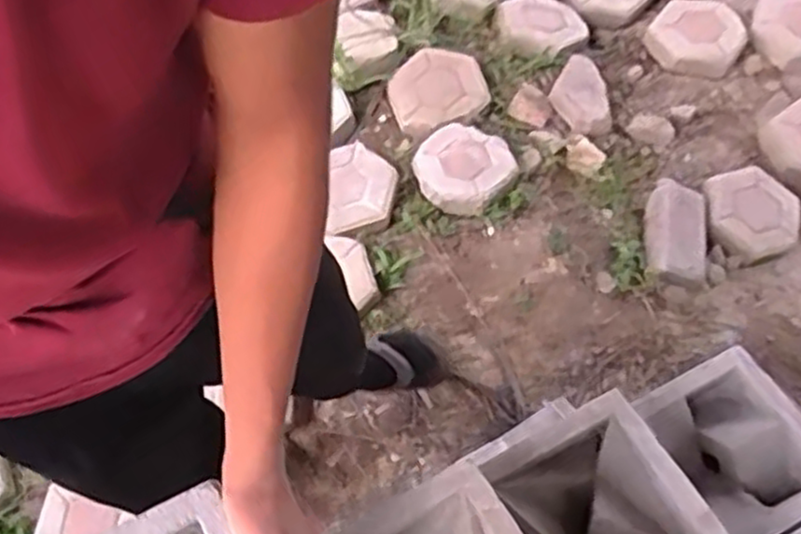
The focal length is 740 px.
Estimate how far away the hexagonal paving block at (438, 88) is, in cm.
160.5
